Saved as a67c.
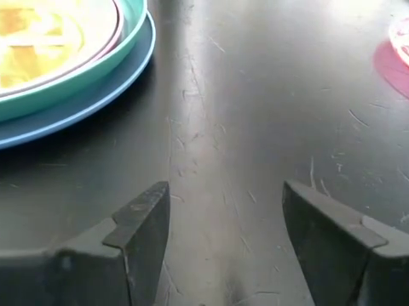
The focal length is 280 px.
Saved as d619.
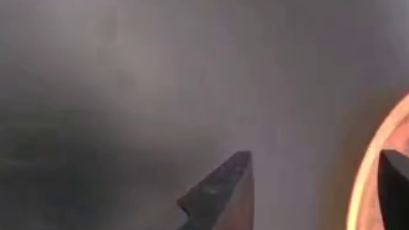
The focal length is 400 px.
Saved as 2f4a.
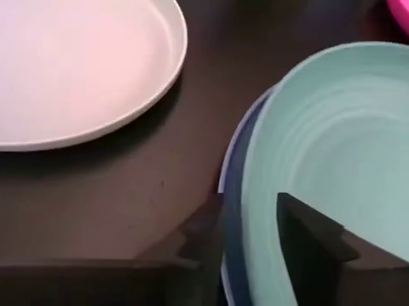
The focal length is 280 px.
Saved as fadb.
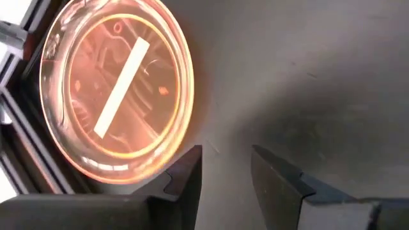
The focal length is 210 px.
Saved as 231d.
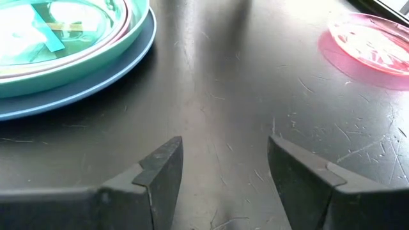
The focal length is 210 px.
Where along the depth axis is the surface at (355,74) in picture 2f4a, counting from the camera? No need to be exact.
0.17 m.
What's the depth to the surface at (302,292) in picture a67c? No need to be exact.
0.15 m.
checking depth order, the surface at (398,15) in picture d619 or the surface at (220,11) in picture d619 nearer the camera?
The surface at (220,11) in picture d619.
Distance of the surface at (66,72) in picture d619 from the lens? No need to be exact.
0.15 m.
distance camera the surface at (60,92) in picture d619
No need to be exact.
0.15 m.
